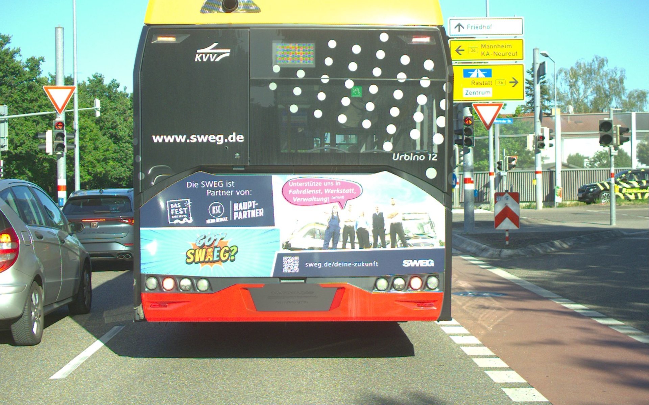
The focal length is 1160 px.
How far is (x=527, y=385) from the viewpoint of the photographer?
8730 millimetres

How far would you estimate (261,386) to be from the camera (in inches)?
343

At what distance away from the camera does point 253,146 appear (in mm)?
9040

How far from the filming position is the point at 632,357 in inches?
400

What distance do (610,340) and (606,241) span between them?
1616 cm

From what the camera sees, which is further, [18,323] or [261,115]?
[18,323]

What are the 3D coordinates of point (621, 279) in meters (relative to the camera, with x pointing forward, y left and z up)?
(18.08, -4.67, -1.26)

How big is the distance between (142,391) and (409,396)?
75.9 inches

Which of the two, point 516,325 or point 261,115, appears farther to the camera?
point 516,325

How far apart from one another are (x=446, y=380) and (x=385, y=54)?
2.56 metres

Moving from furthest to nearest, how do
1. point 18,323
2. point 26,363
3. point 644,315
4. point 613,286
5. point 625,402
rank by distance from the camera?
1. point 613,286
2. point 644,315
3. point 18,323
4. point 26,363
5. point 625,402

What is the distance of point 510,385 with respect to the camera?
28.7ft

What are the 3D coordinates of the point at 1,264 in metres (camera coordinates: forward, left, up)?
(10.26, 2.85, -0.58)

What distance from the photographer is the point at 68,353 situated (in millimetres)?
10353

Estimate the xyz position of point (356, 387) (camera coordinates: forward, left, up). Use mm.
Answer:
(8524, -248, -1388)

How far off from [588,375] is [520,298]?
599 centimetres

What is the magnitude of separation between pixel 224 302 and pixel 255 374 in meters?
0.65

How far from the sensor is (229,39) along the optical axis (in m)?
9.00

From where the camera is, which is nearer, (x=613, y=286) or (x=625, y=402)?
(x=625, y=402)

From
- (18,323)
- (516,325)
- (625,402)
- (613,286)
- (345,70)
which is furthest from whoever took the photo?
(613,286)

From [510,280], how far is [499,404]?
386 inches

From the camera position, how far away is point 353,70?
9.05 m

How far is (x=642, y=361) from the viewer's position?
389 inches
